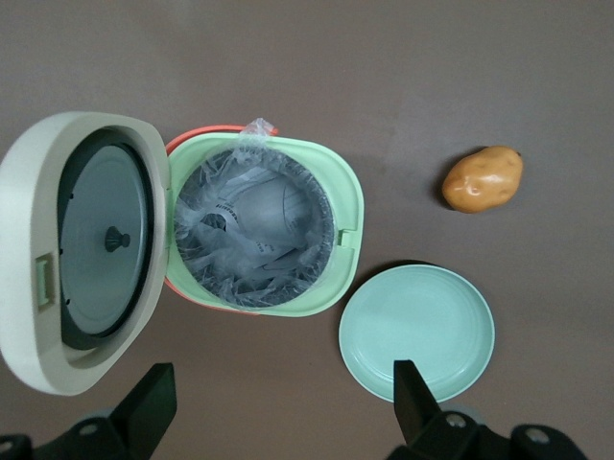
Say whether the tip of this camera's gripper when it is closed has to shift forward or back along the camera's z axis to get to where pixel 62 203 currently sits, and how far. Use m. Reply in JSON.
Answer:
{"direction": "forward", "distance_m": 0.038}

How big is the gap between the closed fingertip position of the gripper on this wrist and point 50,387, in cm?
13.6

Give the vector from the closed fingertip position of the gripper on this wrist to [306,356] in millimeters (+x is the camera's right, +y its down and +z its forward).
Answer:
(3, 126, 371)

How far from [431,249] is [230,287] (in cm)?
27.7

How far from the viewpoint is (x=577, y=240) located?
0.461 meters

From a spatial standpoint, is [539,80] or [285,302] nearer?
[285,302]

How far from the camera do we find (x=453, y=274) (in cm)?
46.2

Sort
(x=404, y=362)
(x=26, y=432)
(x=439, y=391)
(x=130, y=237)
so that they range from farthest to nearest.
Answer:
(x=26, y=432)
(x=439, y=391)
(x=130, y=237)
(x=404, y=362)

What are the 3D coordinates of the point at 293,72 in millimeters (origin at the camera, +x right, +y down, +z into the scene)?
(-23, -198, 460)

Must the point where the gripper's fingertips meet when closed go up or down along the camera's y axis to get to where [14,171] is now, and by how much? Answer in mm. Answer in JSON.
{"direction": "up", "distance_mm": 81}

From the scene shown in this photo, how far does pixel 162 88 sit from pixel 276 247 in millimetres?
306

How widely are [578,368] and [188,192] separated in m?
0.540

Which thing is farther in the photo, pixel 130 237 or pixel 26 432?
pixel 26 432

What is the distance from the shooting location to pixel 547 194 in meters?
0.454

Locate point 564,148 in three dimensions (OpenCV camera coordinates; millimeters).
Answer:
(306, -100, 443)

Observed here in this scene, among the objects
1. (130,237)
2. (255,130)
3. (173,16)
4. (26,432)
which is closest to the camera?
(130,237)

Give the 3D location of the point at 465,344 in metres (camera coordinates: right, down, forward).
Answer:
(0.207, 0.153, 0.493)

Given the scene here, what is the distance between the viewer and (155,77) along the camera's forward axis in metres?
0.479

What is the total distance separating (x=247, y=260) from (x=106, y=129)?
15.0cm

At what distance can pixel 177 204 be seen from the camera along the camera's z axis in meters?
0.308

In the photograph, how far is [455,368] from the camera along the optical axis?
497mm

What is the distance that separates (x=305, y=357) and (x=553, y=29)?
0.514 m

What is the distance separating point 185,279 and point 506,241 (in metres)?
0.388

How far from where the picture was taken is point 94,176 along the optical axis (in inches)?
9.00

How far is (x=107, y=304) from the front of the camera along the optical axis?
0.256 meters

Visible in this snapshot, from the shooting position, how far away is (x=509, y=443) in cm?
9.3
